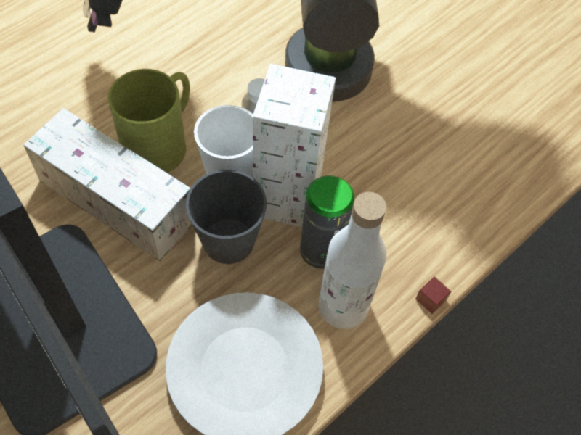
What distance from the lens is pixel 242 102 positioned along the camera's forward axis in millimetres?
940

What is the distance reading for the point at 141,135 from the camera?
2.909 feet

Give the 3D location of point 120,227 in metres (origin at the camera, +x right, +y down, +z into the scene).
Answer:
(-0.203, 0.012, 0.895)

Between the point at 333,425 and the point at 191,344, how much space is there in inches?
31.72

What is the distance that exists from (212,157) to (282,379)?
265mm

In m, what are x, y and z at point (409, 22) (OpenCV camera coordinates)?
(0.178, -0.294, 1.120)

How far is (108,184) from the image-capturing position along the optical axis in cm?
86.1

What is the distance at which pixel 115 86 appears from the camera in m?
0.898

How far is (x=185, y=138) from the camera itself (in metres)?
0.995

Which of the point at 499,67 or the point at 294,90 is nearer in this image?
the point at 294,90

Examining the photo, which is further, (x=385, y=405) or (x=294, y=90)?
(x=385, y=405)

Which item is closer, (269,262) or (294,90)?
(294,90)

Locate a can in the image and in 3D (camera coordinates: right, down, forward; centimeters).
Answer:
(324,217), at (3.7, 0.0, 79.6)

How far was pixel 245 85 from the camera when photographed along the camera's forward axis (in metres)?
1.045

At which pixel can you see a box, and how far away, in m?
(110,183), 0.862 m

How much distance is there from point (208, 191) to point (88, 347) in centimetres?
22.4

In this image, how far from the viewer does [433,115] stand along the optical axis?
1033 millimetres

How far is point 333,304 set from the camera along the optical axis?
82.2 cm

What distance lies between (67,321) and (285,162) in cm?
29.4
